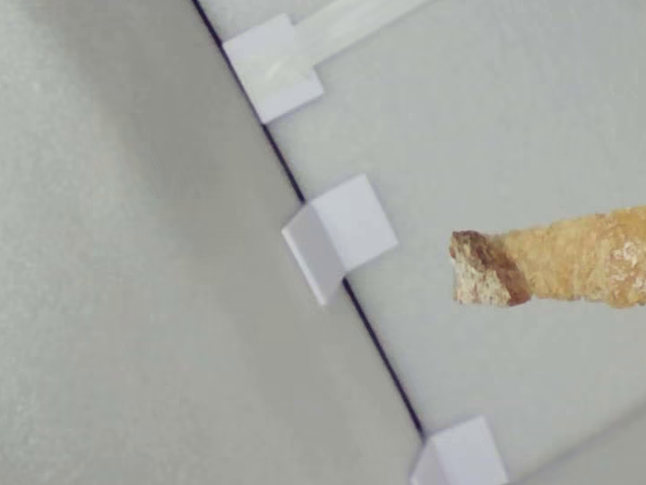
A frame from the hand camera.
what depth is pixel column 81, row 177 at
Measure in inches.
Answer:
About 17.3in.
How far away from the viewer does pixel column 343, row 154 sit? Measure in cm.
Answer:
About 61.1cm.
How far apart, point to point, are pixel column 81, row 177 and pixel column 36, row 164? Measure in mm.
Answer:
About 30mm.
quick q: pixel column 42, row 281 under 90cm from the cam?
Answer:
Yes.
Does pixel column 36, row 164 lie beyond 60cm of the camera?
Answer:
No.
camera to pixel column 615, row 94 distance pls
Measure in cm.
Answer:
About 64.3cm.
